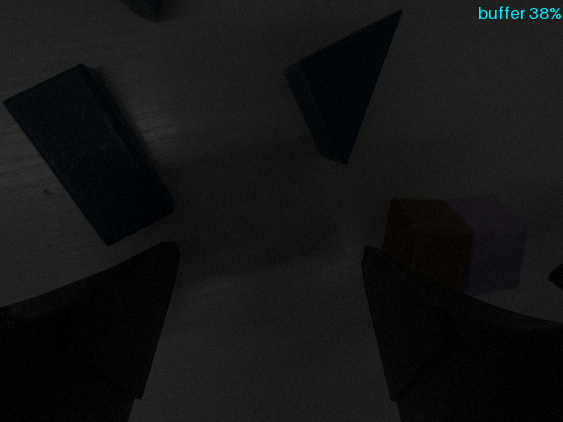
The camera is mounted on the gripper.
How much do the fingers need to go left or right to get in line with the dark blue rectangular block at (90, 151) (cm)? 6.2 left
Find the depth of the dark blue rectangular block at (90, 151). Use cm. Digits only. 12.1
